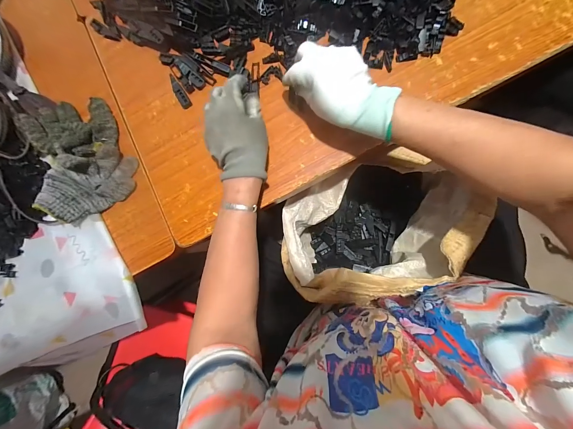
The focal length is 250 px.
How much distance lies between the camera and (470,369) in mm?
177

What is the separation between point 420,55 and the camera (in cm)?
38.5

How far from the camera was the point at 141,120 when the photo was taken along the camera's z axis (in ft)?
1.50

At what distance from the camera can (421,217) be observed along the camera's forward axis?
1.615 ft

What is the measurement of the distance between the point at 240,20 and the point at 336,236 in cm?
43.3

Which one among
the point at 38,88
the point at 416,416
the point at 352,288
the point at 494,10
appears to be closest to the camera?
the point at 416,416

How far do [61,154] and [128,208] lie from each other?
0.422 feet

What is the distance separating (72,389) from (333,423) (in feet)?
4.39

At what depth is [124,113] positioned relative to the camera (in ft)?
1.53

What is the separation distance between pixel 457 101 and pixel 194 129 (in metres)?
0.42

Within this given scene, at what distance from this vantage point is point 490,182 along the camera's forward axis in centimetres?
26.4

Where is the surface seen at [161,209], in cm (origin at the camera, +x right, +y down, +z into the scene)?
(-21.2, -0.8, 43.2)

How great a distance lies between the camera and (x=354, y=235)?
21.28 inches

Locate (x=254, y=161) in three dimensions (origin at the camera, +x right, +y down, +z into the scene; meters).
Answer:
(-0.044, -0.073, 0.347)

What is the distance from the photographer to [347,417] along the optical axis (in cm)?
21.1

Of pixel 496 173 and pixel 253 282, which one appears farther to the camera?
pixel 253 282

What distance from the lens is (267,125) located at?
426mm

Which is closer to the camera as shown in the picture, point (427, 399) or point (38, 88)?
point (427, 399)

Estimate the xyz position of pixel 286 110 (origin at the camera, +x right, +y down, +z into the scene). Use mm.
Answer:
(0, -172, 419)

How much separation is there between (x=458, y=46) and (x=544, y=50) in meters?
0.11

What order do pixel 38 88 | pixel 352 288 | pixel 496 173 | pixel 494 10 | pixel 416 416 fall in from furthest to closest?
pixel 38 88
pixel 494 10
pixel 352 288
pixel 496 173
pixel 416 416

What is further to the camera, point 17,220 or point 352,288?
point 17,220

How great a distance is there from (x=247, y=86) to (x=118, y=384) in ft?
2.22
